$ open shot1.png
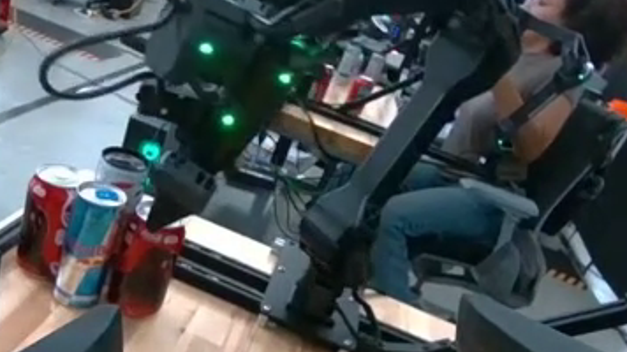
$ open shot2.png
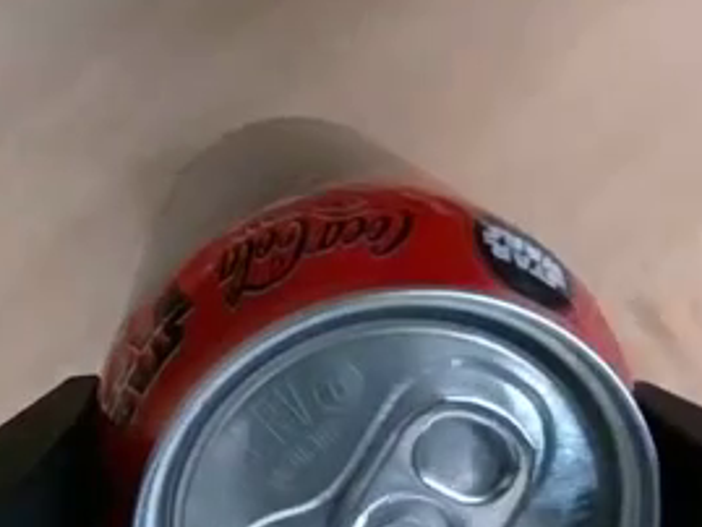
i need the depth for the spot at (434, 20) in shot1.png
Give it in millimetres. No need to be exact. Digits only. 586
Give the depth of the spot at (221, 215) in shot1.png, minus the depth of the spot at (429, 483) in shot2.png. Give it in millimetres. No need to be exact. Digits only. 2534
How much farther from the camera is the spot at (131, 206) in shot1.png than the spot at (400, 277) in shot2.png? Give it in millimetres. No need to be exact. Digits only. 517
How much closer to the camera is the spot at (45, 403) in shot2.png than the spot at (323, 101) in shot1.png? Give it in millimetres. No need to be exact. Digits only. 1823
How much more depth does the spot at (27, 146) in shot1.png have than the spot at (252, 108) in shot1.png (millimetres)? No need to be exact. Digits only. 2373
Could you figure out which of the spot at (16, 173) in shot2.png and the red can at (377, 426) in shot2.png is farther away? spot at (16, 173) in shot2.png
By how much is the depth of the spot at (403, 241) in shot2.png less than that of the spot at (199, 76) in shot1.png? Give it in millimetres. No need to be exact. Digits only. 365
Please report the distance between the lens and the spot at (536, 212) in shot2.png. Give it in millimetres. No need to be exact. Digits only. 204
